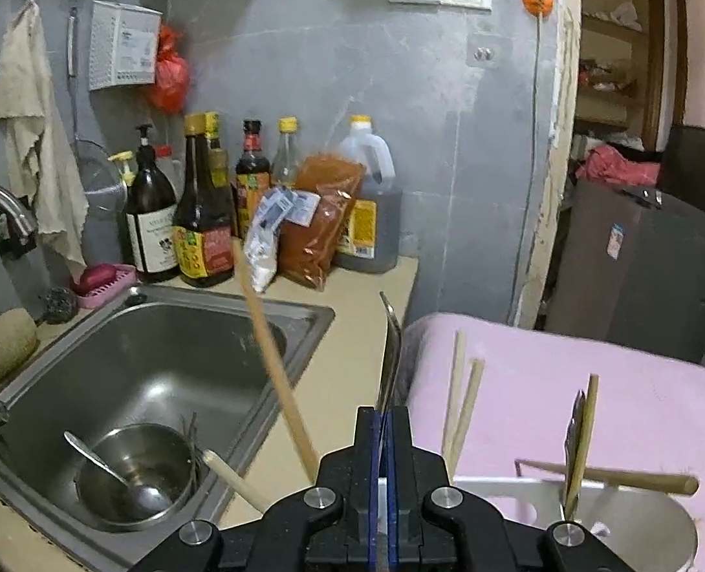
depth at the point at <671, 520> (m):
0.120
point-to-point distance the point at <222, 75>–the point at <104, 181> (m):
0.294
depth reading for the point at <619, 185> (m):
1.287
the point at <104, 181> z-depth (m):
0.581
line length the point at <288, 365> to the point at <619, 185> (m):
1.503
